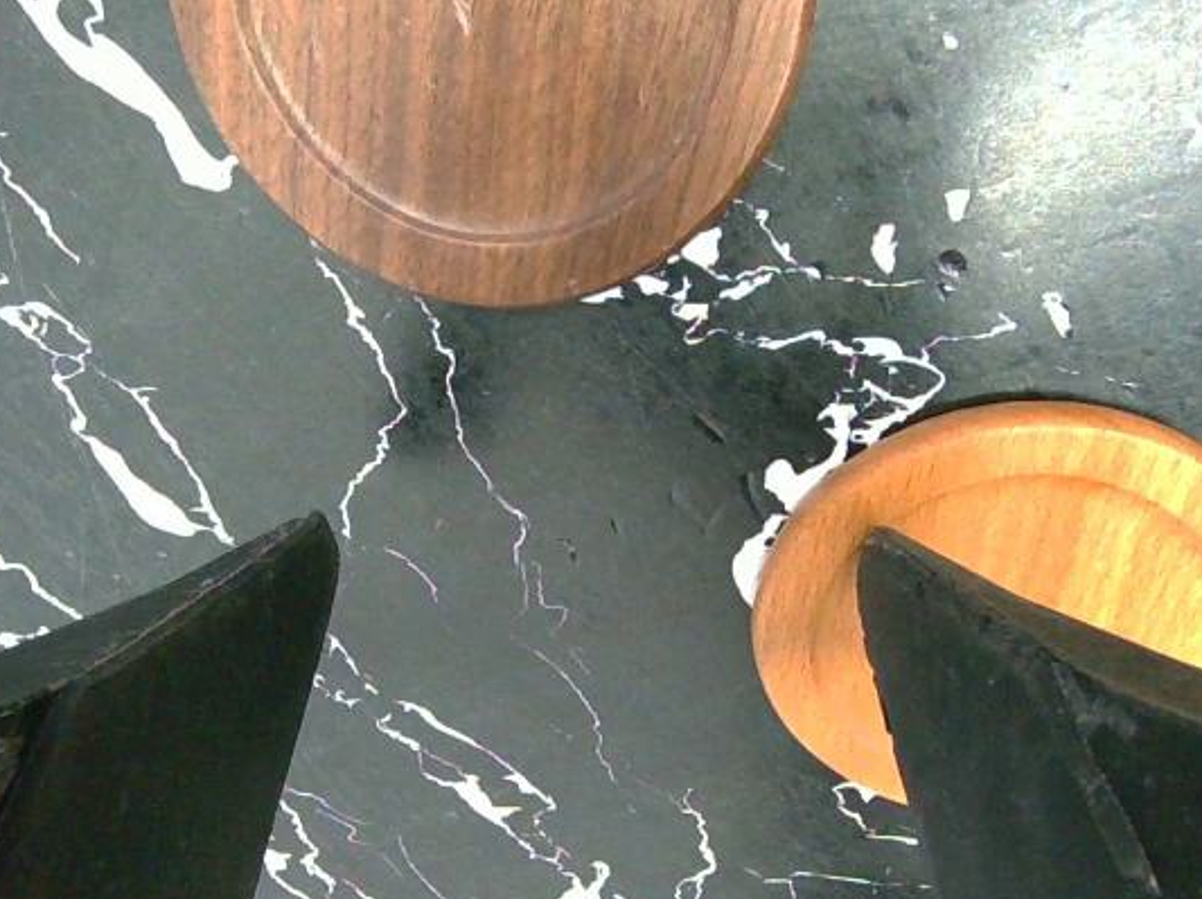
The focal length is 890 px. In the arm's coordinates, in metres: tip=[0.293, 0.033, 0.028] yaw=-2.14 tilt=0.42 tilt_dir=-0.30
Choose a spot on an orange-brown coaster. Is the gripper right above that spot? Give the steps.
Orange-brown coaster: at (1024, 564)
Where the gripper would land: (601, 503)
Gap right in the picture ≈ 0.072 m
Gap up in the picture ≈ -0.001 m
Picture right, in the arm's axes = (cos(yaw), sin(yaw)) = (cos(-2.14), sin(-2.14)) = (-0.539, -0.842)
Picture up, in the arm's axes = (-sin(yaw), cos(yaw)) = (0.842, -0.539)
Move = gap right × picture right + gap up × picture up = 0.072 × (-0.539, -0.842) + (-0.001) × (0.842, -0.539) = (-0.040, -0.060) m
Target = tip + move = (0.293, 0.033) + (-0.040, -0.060) = (0.253, -0.027) m
Distance to move = √((-0.040)² + (-0.060)²) = 0.072 m
Lined up (within 0.02 m)? 0.072 ≥ 0.02, so no
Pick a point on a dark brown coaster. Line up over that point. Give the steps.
Dark brown coaster: at (488, 68)
Where the gripper would land: (601, 503)
Gap right in the picture ≈ -0.016 m
Gap up in the picture ≈ 0.074 m
Picture right, in the arm's axes = (cos(yaw), sin(yaw)) = (cos(-2.14), sin(-2.14)) = (-0.539, -0.842)
Picture up, in the arm's axes = (-sin(yaw), cos(yaw)) = (0.842, -0.539)
Move = gap right × picture right + gap up × picture up = -0.016 × (-0.539, -0.842) + 0.074 × (0.842, -0.539) = (0.071, -0.026) m
Target = tip + move = (0.293, 0.033) + (0.071, -0.026) = (0.364, 0.007) m
Distance to move = √(0.071² + (-0.026)²) = 0.076 m
Lined up to begin with (within 0.02 m)? 0.076 ≥ 0.02, so no
